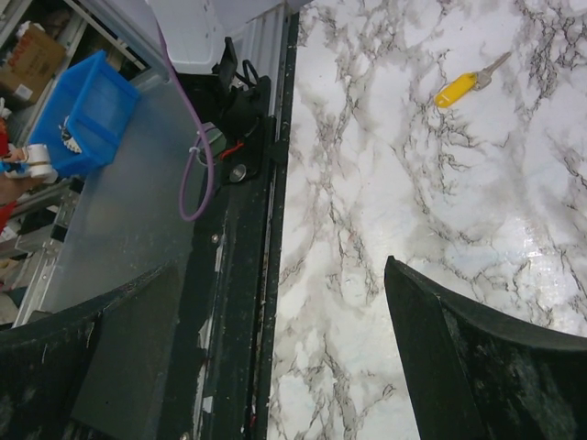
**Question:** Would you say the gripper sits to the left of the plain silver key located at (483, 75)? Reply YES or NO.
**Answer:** YES

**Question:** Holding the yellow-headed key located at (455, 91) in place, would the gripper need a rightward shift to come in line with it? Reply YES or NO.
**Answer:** YES

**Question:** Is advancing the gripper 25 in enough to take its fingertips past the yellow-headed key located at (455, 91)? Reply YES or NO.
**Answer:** YES

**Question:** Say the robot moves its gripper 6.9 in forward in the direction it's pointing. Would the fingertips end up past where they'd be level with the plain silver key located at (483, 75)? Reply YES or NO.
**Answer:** NO

